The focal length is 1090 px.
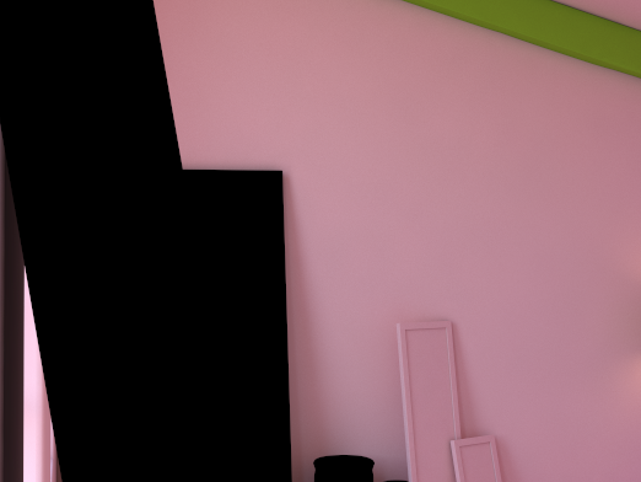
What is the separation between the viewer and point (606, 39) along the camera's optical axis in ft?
23.0

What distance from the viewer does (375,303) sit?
6792 mm

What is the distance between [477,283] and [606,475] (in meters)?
1.55

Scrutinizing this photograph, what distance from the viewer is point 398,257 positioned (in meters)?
6.83

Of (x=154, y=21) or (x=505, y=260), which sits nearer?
(x=154, y=21)

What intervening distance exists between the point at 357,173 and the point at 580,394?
81.0 inches

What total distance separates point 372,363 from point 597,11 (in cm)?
265

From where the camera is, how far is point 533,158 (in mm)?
7034

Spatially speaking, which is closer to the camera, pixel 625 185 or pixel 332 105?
pixel 332 105

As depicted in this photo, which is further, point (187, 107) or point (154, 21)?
point (187, 107)

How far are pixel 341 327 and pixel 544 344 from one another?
1.36 metres

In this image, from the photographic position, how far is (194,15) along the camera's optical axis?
258 inches

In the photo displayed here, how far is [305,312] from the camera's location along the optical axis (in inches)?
263

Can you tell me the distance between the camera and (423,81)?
6866mm

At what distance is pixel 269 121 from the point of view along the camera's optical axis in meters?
6.64

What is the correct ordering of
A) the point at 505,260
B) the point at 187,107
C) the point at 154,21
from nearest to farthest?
the point at 154,21, the point at 187,107, the point at 505,260

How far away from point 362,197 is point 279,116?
0.72 m

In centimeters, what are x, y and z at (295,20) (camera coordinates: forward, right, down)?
(668, -15, -135)

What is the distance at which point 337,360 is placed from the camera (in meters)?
6.74

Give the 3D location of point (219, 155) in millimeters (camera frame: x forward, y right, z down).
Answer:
(6577, -611, -516)

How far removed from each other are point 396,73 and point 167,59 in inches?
56.1

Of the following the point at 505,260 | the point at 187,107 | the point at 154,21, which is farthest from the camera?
the point at 505,260

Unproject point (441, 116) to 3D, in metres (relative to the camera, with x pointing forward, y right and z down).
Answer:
(6.89, 0.77, -0.79)
